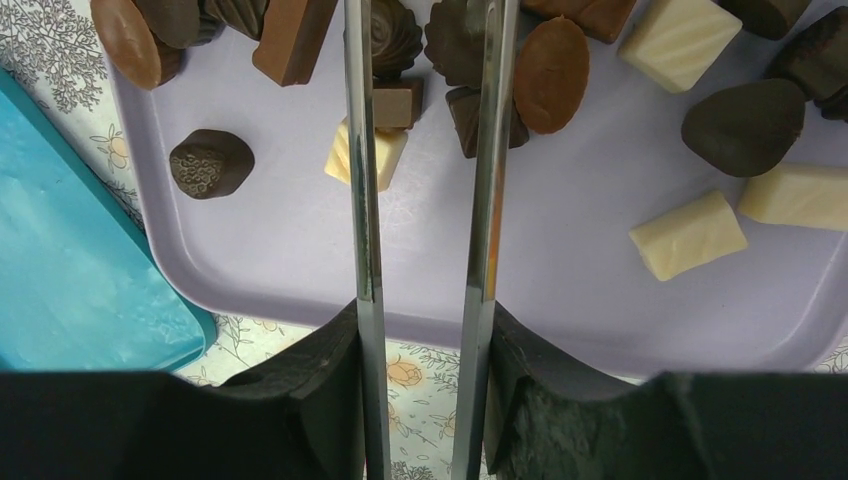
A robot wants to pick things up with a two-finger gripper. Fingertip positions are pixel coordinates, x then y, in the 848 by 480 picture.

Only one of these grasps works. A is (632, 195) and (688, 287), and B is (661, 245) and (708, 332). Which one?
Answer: A

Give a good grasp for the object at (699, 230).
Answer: [[659, 187], [703, 274]]

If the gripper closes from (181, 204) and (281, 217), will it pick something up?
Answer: No

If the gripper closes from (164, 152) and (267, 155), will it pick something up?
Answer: Yes

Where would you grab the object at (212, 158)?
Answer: [[187, 107], [244, 212]]

